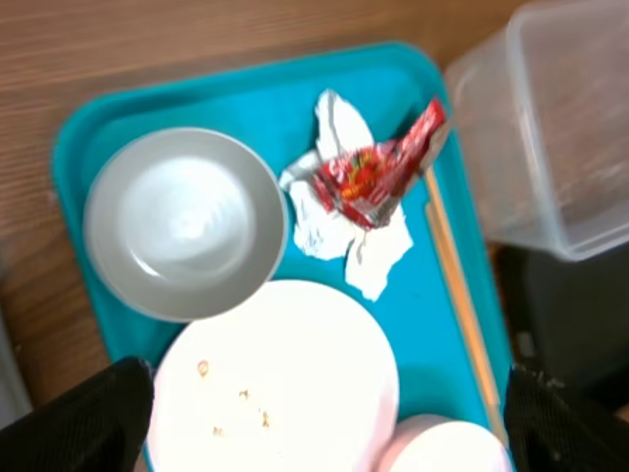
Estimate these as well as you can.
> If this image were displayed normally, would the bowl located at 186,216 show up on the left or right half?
Left.
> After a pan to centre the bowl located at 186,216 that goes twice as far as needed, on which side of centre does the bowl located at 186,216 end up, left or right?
Right.
